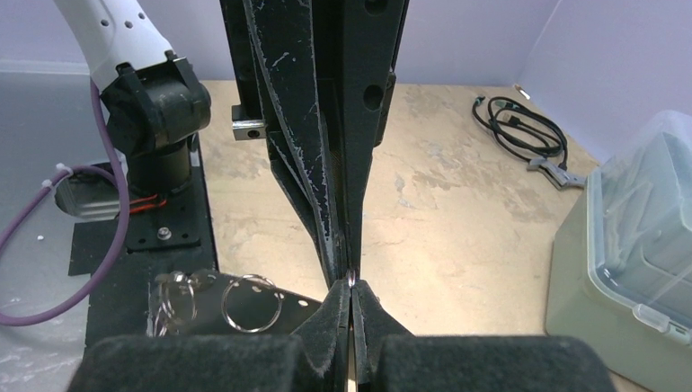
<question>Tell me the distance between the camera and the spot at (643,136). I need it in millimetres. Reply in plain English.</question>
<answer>404 millimeters or so.</answer>
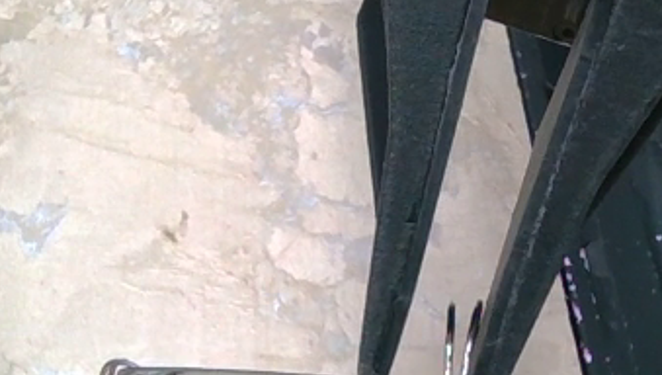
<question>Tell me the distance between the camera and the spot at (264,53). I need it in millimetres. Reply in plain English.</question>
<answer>481 millimeters or so.</answer>
